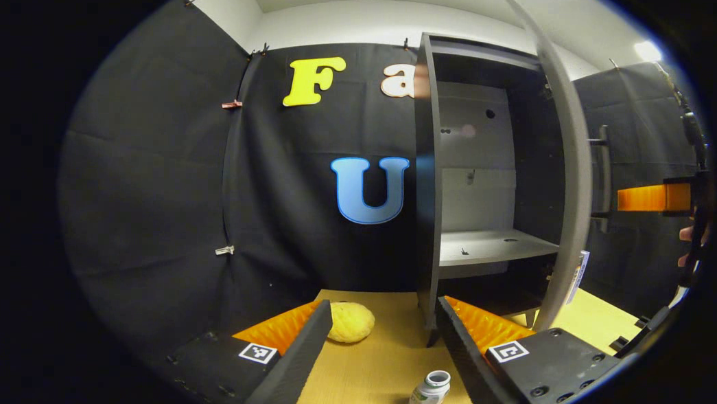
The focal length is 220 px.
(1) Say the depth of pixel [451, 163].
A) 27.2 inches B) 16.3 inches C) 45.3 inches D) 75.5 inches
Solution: A)
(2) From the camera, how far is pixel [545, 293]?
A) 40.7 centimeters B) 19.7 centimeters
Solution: A)
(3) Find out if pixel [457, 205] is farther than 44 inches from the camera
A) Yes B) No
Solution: B)
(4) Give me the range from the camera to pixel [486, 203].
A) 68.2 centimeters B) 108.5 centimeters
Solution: A)
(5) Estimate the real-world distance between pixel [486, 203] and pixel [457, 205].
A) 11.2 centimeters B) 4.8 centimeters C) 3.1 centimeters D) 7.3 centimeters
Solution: A)
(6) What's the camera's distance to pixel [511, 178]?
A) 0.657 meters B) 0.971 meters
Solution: A)
